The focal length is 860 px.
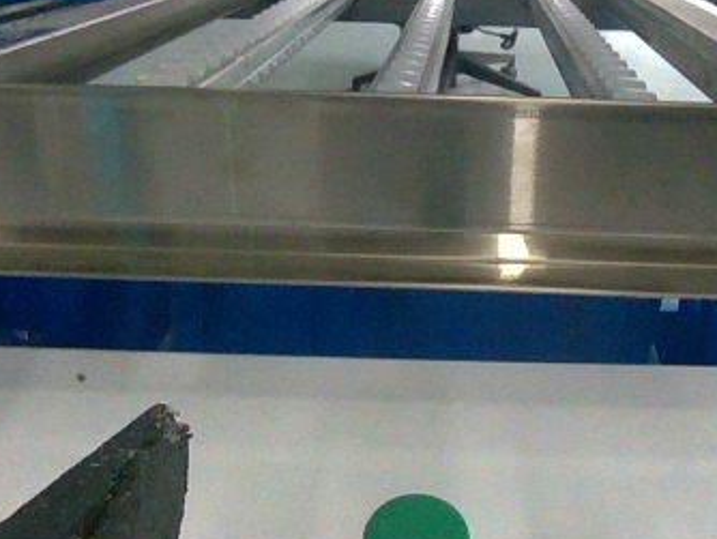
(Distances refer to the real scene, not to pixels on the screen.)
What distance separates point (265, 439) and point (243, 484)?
32mm

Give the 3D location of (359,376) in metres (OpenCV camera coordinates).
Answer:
(0.002, 0.062, 0.500)

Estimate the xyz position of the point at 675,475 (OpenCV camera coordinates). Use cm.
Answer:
(16.1, 10.5, 42.5)

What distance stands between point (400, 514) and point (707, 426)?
22.1 cm

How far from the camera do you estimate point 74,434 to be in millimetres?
470

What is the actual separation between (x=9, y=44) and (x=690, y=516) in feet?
1.547

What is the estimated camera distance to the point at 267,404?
484 mm

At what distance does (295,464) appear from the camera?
0.445 metres

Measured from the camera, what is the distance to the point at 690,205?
1.283ft

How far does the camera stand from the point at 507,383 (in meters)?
0.489

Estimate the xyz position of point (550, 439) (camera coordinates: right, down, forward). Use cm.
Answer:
(10.2, 9.0, 45.1)

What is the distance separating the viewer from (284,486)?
43.3 centimetres

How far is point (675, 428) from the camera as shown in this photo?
45.3 centimetres

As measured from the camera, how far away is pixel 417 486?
0.428 meters

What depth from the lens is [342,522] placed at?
41.2 cm
